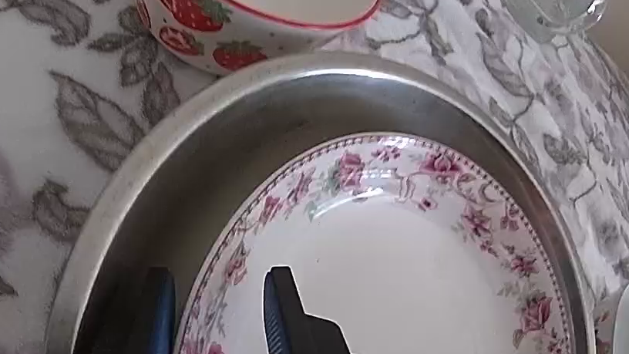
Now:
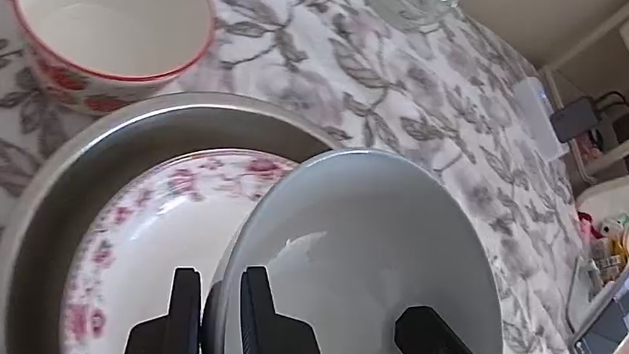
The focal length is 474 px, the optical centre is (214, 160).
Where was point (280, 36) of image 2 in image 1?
[425, 22]
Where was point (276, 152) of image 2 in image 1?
[457, 148]
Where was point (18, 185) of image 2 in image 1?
[107, 152]
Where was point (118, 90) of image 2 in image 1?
[266, 38]
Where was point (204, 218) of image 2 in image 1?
[358, 228]
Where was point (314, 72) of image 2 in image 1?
[461, 69]
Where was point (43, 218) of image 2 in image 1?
[154, 200]
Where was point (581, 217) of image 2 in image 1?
out of view
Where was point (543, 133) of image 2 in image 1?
out of view
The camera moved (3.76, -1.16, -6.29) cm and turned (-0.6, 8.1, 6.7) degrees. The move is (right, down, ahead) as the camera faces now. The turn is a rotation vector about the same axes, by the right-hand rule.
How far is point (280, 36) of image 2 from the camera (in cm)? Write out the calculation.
Match in image 1: (425, 22)
Lens distortion: too large to triangulate
Depth ≈ 37.3 cm
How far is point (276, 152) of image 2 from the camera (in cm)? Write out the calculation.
Match in image 1: (457, 148)
Lens distortion: too large to triangulate
Depth ≈ 25.0 cm
